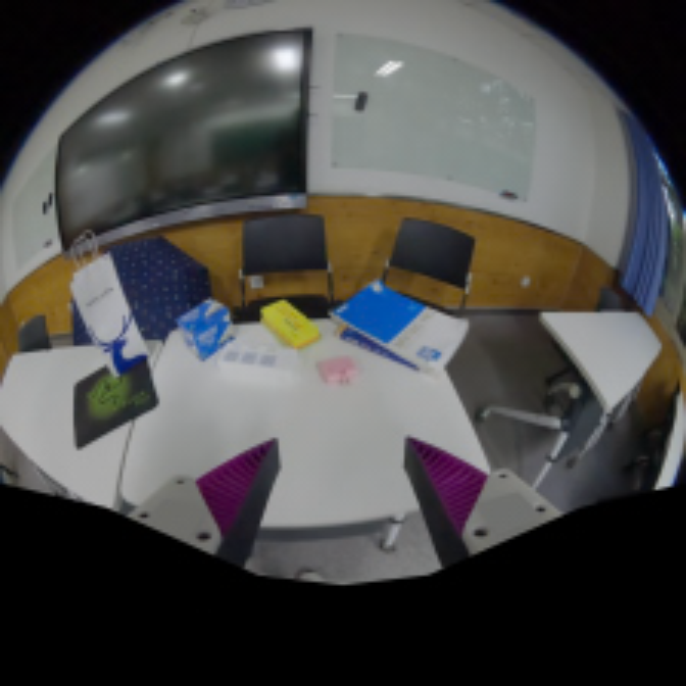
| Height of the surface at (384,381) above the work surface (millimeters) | 0 |
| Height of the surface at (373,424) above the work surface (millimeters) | 0 |
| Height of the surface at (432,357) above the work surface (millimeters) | 34 |
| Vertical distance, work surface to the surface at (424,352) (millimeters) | 30 |
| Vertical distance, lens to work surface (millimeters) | 435 |
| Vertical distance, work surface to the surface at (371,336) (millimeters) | 24 |
